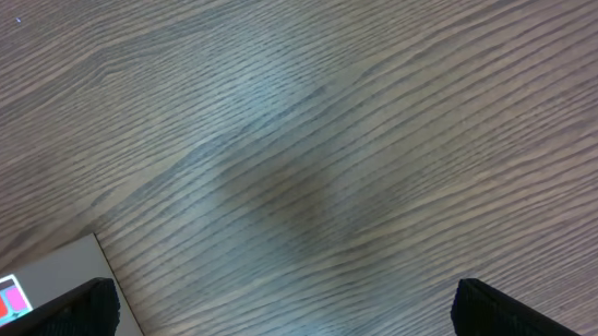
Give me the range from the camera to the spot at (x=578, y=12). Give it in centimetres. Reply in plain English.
In camera coordinates, the spot at (x=578, y=12) has a depth of 29.6 cm.
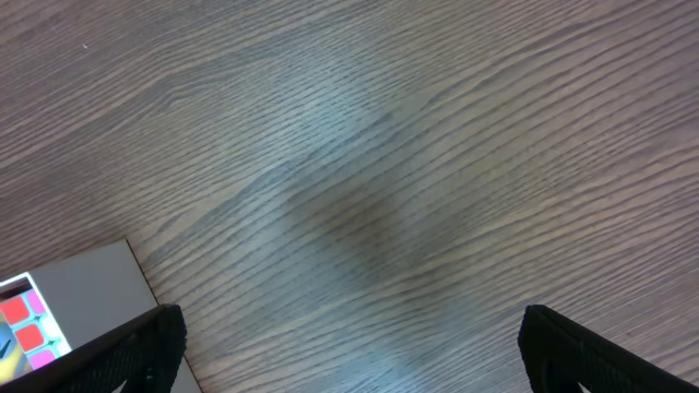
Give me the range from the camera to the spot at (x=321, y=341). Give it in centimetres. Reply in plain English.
In camera coordinates, the spot at (x=321, y=341) has a depth of 29.4 cm.
